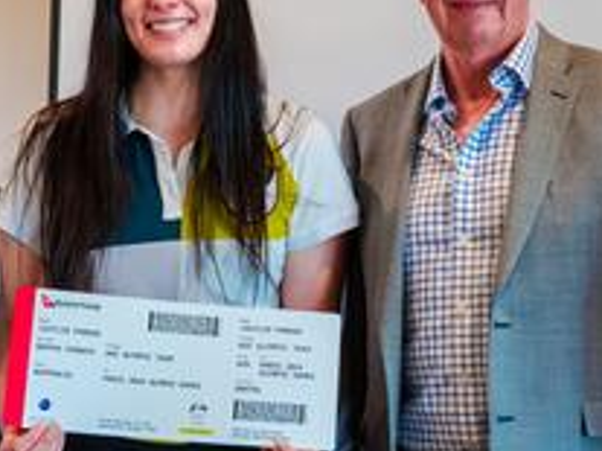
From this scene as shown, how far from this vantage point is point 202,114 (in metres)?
2.02

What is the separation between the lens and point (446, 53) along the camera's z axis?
2.09 metres

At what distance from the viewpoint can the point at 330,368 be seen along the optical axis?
1.91 metres

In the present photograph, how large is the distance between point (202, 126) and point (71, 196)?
0.66 feet

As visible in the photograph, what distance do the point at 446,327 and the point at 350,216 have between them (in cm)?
21

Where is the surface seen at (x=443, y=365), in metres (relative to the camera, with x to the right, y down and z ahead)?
(0.19, 0.19, 1.97)

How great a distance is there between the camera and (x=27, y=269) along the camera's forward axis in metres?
2.05

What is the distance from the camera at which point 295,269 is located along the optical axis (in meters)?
2.02

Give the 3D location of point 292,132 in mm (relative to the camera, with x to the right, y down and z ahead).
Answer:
(-13, -128, 2031)

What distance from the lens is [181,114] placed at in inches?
80.0

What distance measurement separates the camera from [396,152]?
205 centimetres

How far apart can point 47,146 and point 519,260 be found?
659mm

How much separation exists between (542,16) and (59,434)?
170 centimetres

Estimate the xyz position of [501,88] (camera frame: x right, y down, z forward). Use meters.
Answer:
(0.27, -0.18, 2.02)

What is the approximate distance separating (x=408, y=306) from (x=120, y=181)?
424mm

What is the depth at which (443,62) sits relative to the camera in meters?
2.10

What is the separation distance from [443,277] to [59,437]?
55 centimetres

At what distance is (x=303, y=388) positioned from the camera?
6.26 feet
